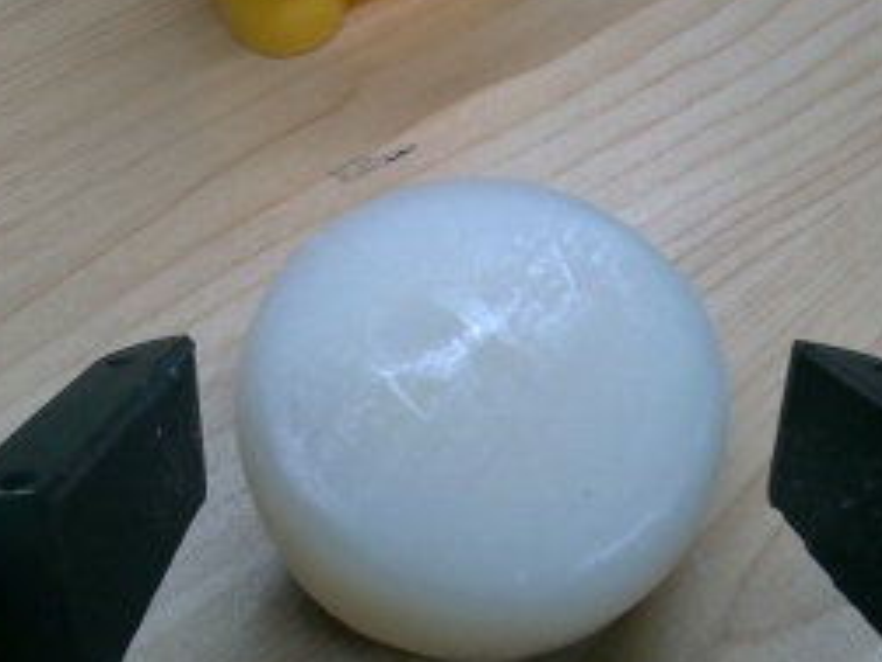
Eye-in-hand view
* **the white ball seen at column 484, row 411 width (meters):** 0.06
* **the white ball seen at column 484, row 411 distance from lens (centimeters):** 9
